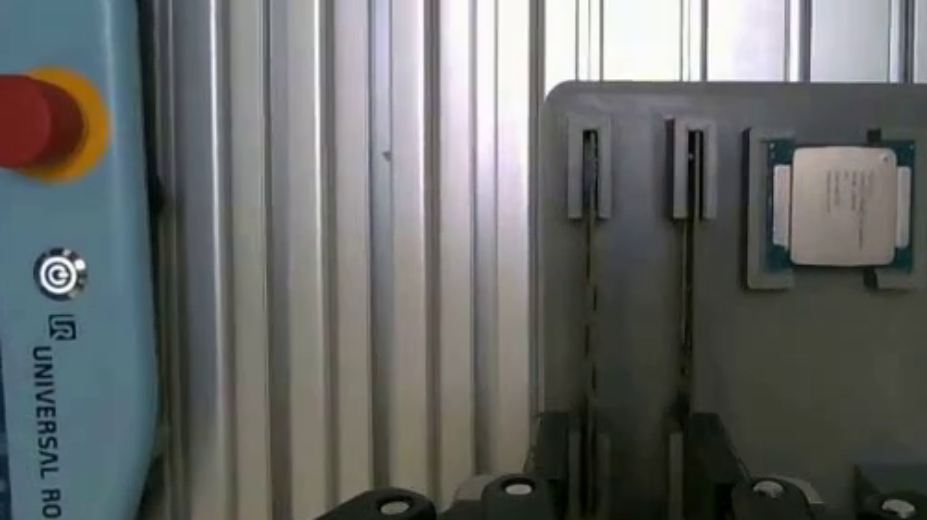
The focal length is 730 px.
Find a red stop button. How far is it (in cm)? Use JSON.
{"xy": [32, 123], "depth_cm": 21.8}
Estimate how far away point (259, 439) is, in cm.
28.1
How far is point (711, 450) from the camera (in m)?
0.131
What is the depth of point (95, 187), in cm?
23.8
